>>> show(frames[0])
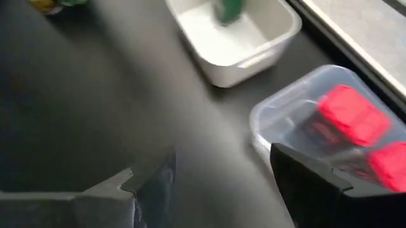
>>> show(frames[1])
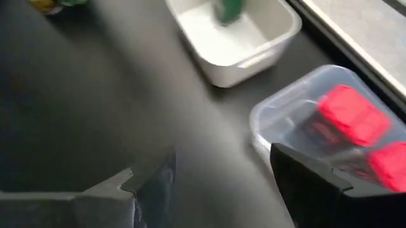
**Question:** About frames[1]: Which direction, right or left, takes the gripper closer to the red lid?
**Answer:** right

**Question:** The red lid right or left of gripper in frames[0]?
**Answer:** right

